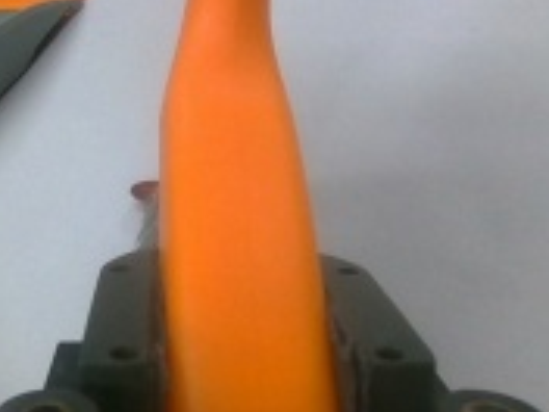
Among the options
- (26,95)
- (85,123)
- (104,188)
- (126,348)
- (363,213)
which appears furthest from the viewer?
(26,95)

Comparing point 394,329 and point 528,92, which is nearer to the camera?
point 394,329

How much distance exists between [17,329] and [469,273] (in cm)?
11.5

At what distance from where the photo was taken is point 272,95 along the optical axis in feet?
0.317

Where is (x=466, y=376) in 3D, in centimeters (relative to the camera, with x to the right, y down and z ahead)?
(3.5, 3.2, 13.0)

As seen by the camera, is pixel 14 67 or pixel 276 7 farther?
pixel 14 67

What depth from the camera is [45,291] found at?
180 mm

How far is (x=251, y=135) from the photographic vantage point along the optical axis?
0.300 ft

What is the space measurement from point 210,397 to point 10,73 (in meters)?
0.206

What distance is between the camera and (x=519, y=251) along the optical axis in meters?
0.143

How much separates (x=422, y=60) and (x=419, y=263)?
0.202ft

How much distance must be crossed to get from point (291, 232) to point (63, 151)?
14.6 centimetres

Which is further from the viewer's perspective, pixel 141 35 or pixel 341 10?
pixel 141 35

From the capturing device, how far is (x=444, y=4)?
19.4 cm

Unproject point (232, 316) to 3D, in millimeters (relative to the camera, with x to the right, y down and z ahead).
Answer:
(-5, 14, 82)

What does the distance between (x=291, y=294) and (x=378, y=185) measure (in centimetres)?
8.4

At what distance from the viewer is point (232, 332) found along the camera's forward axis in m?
0.081

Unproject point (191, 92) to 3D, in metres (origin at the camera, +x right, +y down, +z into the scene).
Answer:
(-0.012, -0.016, 0.095)

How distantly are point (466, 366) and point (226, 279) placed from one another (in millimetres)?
67

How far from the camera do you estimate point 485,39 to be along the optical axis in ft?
0.596

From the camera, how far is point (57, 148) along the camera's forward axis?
218 mm

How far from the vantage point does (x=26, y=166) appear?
218mm

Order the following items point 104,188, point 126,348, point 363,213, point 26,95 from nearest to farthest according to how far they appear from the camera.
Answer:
point 126,348 → point 363,213 → point 104,188 → point 26,95
